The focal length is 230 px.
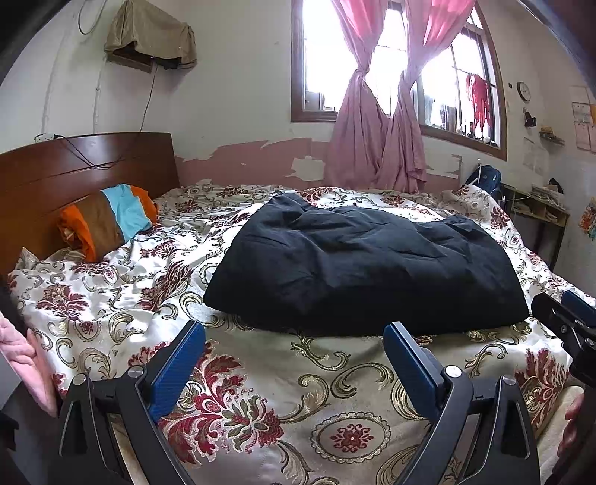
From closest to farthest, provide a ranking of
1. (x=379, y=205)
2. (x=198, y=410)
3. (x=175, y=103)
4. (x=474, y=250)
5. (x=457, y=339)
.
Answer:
1. (x=198, y=410)
2. (x=457, y=339)
3. (x=474, y=250)
4. (x=379, y=205)
5. (x=175, y=103)

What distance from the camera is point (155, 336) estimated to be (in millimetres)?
238

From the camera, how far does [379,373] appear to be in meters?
0.238

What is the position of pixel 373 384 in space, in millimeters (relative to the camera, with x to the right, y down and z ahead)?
(92, 145, 229)

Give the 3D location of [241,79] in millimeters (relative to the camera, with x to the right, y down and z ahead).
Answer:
(-360, -1233, 1181)

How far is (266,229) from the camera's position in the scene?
0.354 metres

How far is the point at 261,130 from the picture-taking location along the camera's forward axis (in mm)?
1343

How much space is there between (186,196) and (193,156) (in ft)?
1.333

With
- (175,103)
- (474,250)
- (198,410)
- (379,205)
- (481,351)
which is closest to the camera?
(198,410)

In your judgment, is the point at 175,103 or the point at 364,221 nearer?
the point at 364,221

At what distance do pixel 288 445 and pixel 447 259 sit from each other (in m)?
0.322

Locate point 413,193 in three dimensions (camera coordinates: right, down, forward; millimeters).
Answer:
(763, -428, 1285)

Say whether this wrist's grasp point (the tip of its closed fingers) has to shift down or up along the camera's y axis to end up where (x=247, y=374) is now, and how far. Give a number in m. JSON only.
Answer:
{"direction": "down", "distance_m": 0.101}

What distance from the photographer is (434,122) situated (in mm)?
1214

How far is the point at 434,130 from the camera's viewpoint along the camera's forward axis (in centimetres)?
119.5

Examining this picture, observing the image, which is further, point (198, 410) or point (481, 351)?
point (481, 351)

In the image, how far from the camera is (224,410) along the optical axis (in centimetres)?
19.6

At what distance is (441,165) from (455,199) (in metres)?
0.315

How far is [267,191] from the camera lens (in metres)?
1.210

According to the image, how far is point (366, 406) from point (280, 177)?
145.9 centimetres

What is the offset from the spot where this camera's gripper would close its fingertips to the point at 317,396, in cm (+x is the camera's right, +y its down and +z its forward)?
(2.7, 12.2, 10.1)

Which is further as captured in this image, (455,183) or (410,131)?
(455,183)

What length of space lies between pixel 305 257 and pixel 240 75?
1.567 m

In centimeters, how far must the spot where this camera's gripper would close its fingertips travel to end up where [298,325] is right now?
16.1

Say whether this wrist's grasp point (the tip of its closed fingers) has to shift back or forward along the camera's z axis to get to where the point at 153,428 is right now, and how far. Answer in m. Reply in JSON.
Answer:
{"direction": "back", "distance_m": 0.091}

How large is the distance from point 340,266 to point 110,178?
3.804 ft

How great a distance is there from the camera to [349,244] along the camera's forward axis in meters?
0.326
